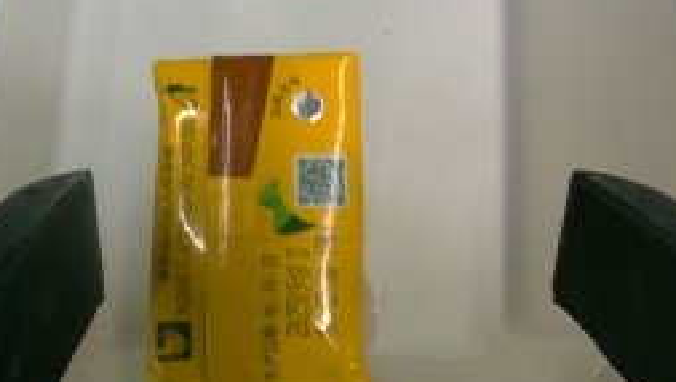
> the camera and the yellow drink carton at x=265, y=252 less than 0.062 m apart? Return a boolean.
False
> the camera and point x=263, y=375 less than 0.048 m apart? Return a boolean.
False
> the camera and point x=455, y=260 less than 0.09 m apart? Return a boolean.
False
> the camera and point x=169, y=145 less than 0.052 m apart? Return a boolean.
False
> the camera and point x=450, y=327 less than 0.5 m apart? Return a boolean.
True
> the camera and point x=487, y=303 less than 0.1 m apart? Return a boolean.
False
